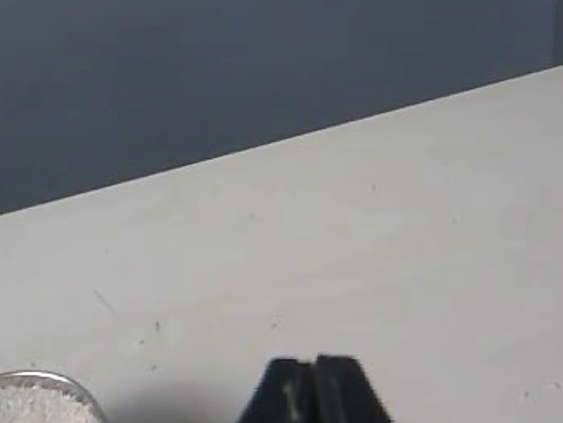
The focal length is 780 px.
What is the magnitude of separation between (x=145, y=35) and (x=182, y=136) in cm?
14.2

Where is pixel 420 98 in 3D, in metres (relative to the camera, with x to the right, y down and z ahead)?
(0.181, -0.148, 1.016)

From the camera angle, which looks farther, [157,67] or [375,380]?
[157,67]

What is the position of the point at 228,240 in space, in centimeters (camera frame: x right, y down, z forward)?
(-4.1, 2.3, 62.4)

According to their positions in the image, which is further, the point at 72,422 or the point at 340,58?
the point at 340,58

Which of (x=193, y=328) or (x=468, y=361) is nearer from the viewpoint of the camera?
(x=468, y=361)

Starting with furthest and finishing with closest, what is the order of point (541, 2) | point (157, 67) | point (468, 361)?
point (541, 2) > point (157, 67) > point (468, 361)

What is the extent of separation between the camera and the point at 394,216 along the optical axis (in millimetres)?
607

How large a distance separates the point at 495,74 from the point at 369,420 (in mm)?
989

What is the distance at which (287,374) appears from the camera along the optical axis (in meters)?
0.109

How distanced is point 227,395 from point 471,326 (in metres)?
0.166

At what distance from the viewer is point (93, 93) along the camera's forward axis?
0.904 m

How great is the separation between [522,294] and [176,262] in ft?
0.857

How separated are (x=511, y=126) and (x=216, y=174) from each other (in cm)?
25.7

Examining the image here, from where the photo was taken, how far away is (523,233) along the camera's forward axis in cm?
56.9

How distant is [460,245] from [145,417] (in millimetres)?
250

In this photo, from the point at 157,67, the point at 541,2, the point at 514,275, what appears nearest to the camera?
the point at 514,275

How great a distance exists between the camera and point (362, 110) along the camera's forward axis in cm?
100.7

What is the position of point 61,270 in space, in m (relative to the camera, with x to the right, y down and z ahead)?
(-0.174, 0.047, 0.635)

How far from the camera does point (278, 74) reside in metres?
0.943

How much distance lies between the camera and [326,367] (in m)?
0.112

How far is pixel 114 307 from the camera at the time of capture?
59.4 centimetres

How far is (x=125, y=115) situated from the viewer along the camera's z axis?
931 millimetres
